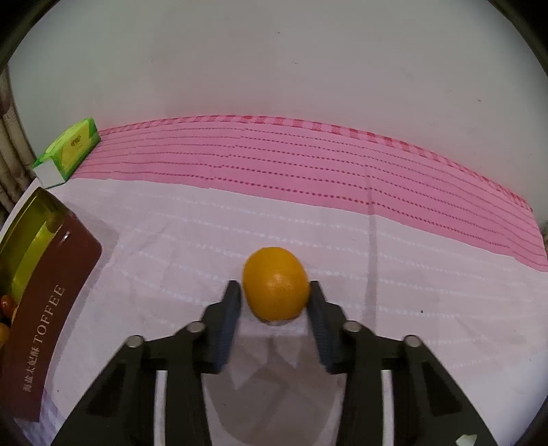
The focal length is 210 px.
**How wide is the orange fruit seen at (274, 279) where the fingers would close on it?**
3.4 cm

